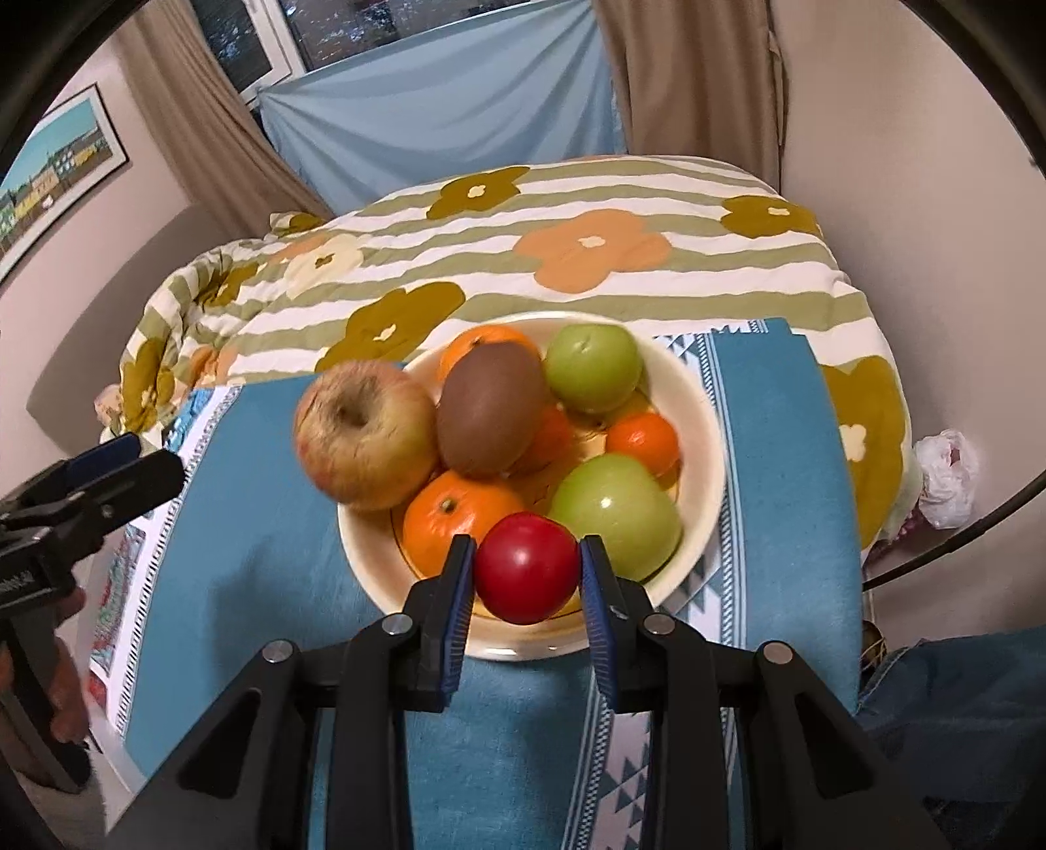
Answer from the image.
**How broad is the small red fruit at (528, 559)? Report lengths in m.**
0.030 m

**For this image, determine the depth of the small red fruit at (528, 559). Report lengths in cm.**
10.6 cm

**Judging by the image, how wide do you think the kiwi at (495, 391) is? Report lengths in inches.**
1.8 in

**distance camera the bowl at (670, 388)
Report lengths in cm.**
20.5 cm

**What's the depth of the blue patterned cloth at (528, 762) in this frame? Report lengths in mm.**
140 mm

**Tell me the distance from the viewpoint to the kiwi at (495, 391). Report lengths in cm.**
16.3 cm

